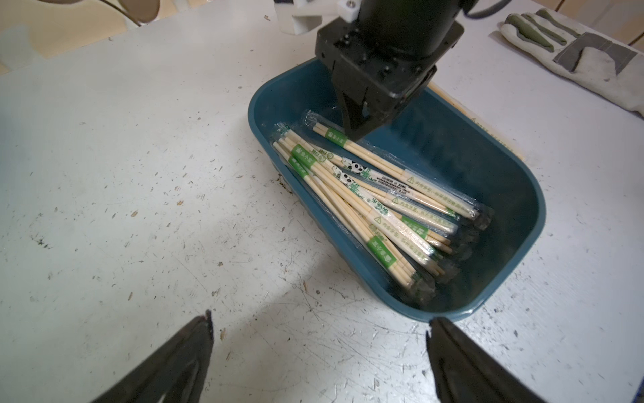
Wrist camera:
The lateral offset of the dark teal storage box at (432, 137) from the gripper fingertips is 12.2 centimeters to the right.
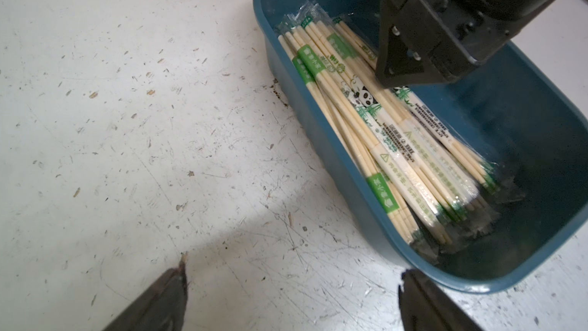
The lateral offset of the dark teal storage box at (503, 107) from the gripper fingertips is 17.3 centimeters to the right.
